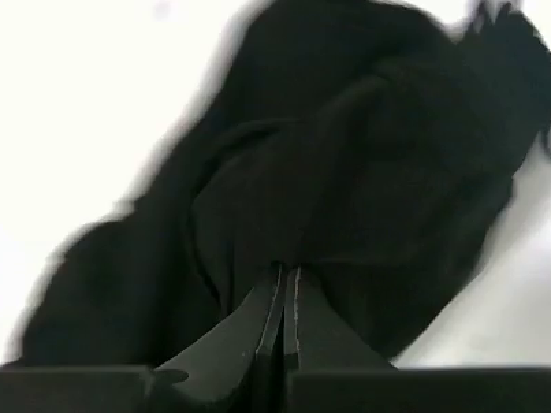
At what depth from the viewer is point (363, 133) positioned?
9.48 inches

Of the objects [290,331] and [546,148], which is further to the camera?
[546,148]

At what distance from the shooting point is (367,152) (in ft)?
0.789

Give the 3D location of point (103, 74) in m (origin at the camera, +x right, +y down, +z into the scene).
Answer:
(-0.137, -0.106, 0.438)

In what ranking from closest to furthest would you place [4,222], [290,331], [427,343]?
[290,331]
[427,343]
[4,222]

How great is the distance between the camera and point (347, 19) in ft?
0.906

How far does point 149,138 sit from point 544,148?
279 mm

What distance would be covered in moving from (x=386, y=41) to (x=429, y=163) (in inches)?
2.70

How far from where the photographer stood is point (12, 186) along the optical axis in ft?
1.760

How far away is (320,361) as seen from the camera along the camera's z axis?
0.079 m

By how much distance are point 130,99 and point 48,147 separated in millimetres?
119

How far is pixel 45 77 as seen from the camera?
0.484 meters

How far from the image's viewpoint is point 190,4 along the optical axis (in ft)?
1.227

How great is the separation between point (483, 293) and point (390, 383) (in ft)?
0.918

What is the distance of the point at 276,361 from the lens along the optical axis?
0.271 feet

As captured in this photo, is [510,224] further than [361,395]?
Yes

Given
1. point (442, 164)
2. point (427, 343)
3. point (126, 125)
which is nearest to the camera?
point (442, 164)

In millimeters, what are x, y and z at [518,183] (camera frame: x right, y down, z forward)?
(125, -12, 270)

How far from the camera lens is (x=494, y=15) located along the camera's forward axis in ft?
0.850

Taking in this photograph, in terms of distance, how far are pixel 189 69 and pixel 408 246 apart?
222 millimetres

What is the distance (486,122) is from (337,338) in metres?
0.186

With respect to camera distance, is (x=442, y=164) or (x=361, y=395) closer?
(x=361, y=395)

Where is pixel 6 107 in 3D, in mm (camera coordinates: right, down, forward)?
(-254, -94, 523)
